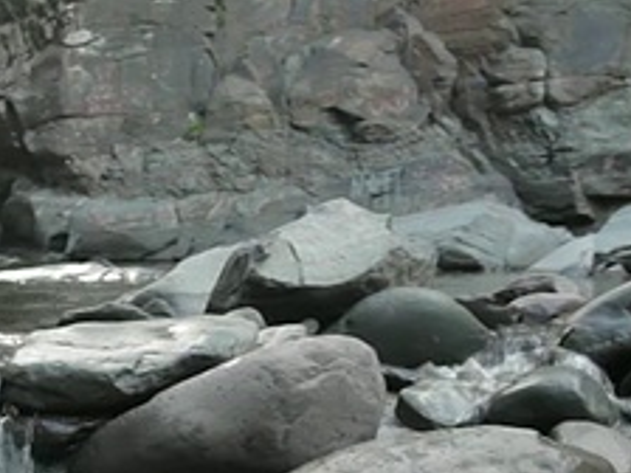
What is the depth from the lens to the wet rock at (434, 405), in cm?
388.5
